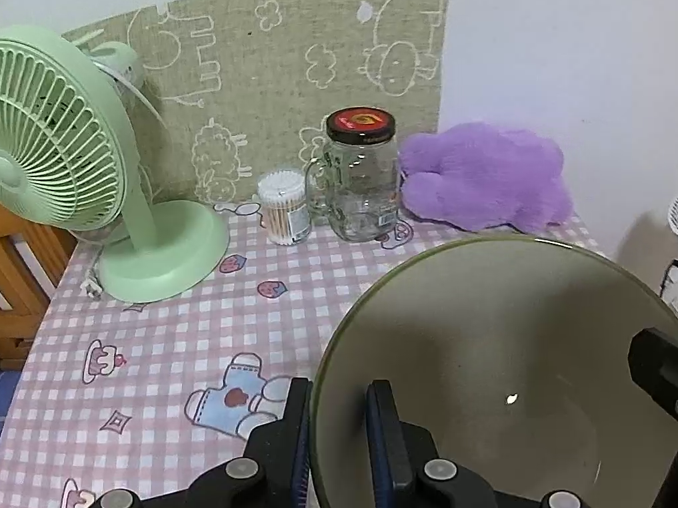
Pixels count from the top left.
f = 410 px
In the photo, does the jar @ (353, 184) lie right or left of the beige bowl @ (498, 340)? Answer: left
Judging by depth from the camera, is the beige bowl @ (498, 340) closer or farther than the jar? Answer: closer
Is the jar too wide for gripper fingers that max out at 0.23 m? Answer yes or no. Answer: no
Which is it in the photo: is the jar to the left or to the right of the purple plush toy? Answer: left
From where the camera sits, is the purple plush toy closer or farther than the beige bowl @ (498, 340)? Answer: farther
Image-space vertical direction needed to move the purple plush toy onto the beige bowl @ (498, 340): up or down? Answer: down
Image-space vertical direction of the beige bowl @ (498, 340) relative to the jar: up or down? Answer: down
